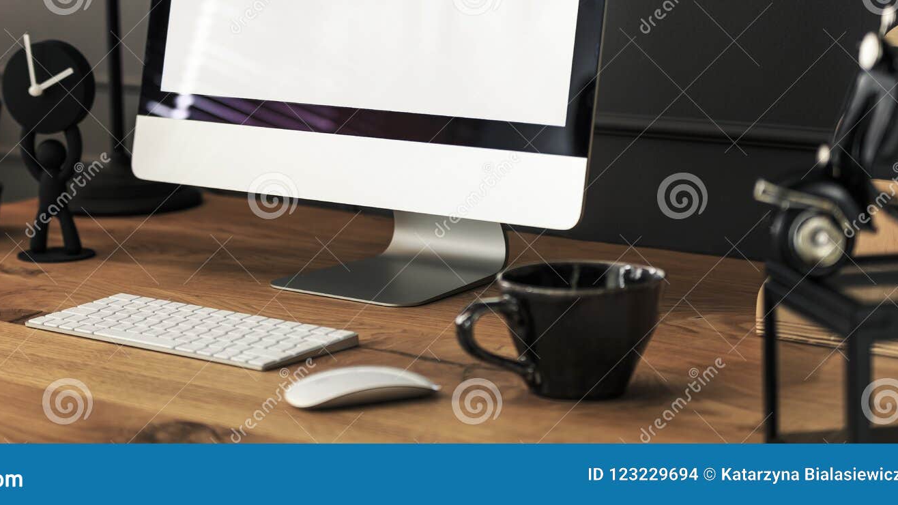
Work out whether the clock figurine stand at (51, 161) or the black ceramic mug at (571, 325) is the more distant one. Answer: clock figurine stand
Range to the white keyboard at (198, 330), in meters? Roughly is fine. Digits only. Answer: 1.15
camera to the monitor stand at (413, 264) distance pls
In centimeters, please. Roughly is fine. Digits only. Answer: 133
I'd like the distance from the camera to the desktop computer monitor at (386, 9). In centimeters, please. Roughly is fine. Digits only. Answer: 128
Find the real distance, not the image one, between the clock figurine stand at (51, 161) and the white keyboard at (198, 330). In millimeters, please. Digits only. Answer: 307
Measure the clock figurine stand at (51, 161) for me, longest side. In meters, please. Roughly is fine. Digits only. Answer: 0.19
